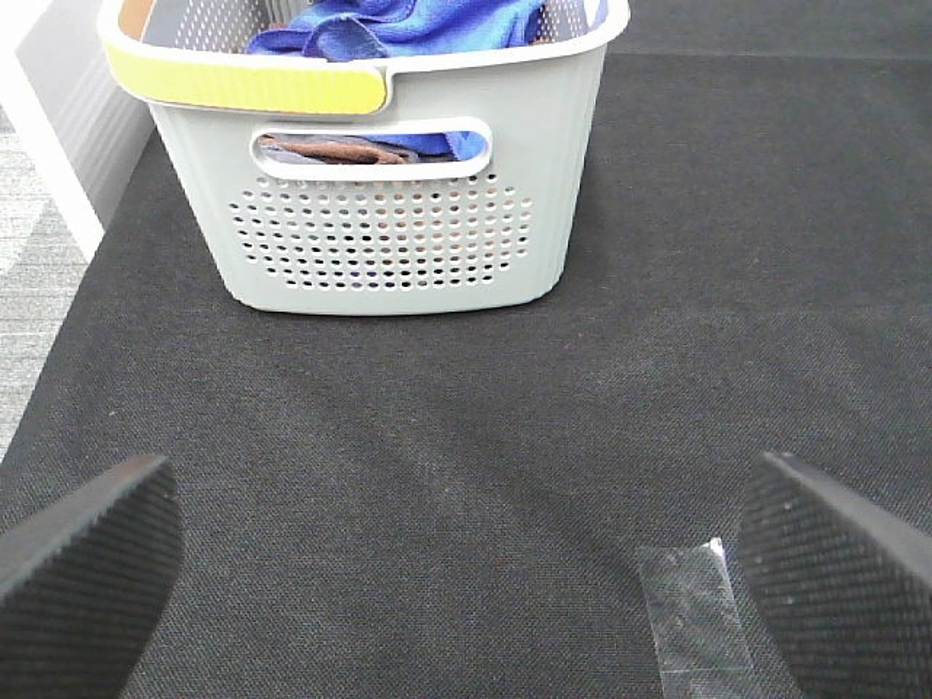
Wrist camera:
How far is the grey perforated basket @ (395, 248) from where the fingertips are, in centimetres? Return JSON. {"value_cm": 31.9}
